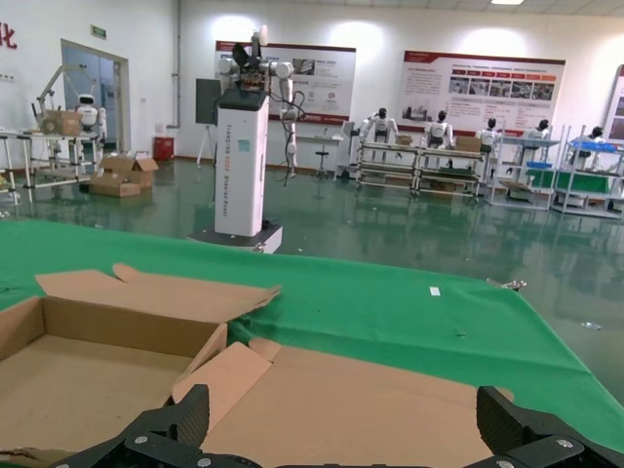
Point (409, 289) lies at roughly 0.71 m from the camera.
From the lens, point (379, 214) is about 4.64 m away.
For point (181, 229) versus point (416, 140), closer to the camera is point (181, 229).
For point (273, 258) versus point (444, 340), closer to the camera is point (444, 340).
